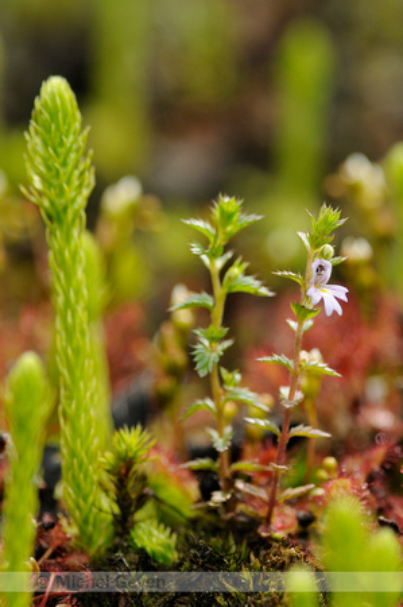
Tell me how wide the small green seedling near x=298, y=327 is.
Approximately 0.9 cm
I'm curious how long the small green seedling near x=298, y=327 is.
Approximately 3.7 cm
Okay, and how long is the green stem near x=290, y=397?
Approximately 3.3 cm
